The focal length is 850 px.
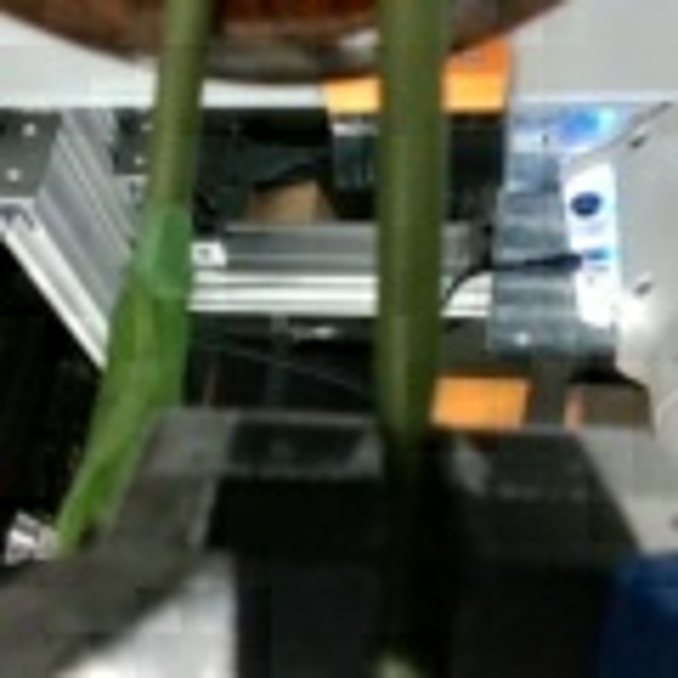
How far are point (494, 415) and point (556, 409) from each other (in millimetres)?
172

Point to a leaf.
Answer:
[144,313]

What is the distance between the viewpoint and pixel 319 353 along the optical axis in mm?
2218

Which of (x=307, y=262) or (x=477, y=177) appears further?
(x=307, y=262)

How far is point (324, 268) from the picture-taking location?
2.071ft

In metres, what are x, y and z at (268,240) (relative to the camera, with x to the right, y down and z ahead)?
(-0.074, -0.095, 0.648)

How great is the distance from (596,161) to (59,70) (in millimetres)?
270

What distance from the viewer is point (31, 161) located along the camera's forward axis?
37.5 cm

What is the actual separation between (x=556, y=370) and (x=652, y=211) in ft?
6.113

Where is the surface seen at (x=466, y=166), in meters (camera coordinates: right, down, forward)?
(0.034, -0.068, 0.292)

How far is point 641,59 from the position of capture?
0.887ft

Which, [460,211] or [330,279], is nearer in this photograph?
[330,279]

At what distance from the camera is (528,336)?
0.616m

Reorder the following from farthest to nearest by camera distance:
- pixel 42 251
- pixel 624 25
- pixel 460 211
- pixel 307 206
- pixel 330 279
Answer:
pixel 307 206
pixel 460 211
pixel 330 279
pixel 42 251
pixel 624 25

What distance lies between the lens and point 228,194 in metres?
1.467

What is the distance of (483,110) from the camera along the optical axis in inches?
10.76

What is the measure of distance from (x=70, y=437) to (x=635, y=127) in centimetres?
205.2

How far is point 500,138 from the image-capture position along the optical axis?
0.282 metres

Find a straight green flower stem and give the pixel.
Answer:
[409,285]
